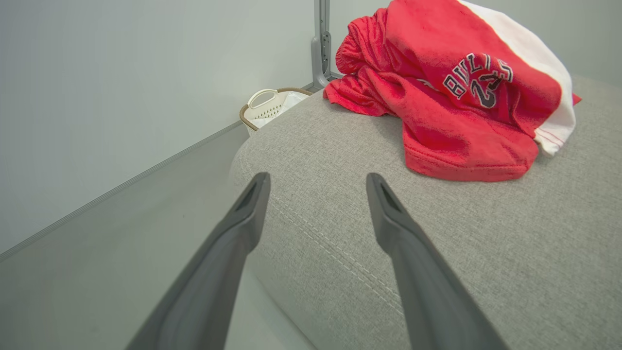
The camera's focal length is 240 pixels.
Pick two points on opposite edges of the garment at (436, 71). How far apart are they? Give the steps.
Real size ≈ 20.8 cm
Opposite edges: (370, 16), (536, 155)
Size in pixels = sqrt((536 - 370)^2 + (155 - 16)^2) = 217 px
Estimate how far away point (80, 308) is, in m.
0.438
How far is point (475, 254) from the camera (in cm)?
16.3
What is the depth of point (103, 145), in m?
0.511
